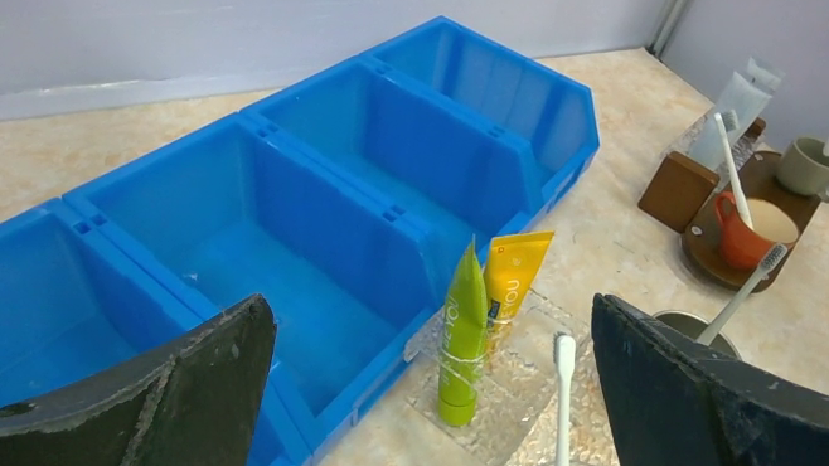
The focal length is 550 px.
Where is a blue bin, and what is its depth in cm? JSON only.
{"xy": [240, 222], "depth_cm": 51.0}
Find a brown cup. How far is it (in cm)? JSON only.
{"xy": [810, 171], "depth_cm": 63.8}
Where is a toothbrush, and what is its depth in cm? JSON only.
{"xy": [743, 294], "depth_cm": 40.2}
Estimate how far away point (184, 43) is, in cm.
63.3
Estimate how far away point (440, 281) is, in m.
0.422
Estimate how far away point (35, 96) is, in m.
0.594
